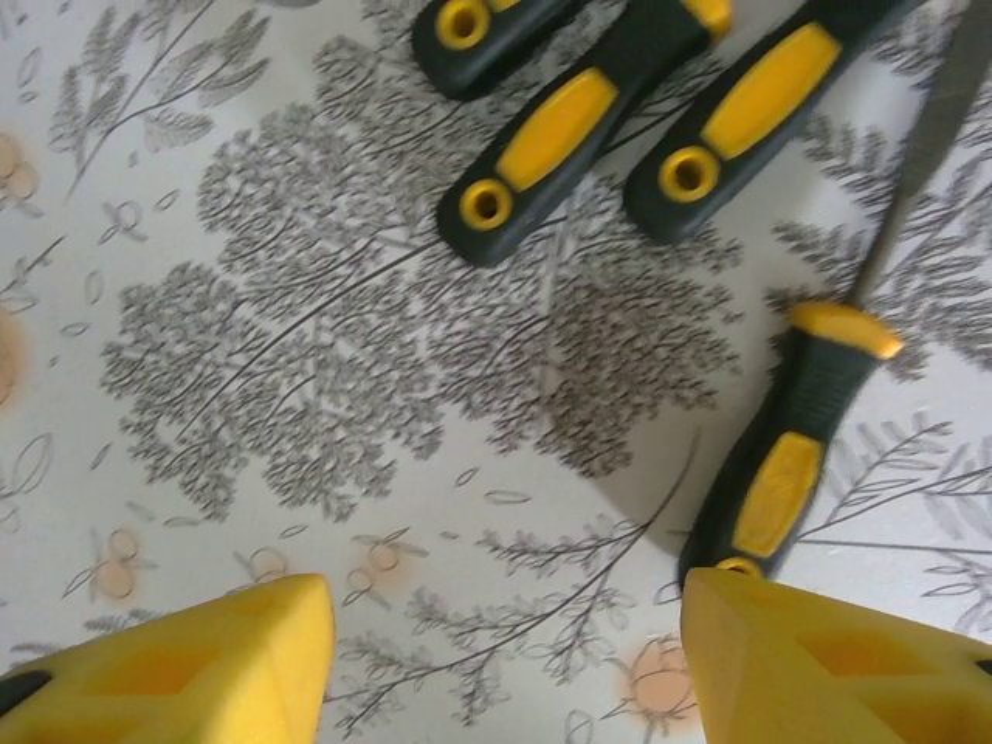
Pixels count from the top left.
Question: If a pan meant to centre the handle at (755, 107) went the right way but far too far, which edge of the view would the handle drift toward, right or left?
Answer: left

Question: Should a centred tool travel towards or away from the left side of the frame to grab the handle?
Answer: away from

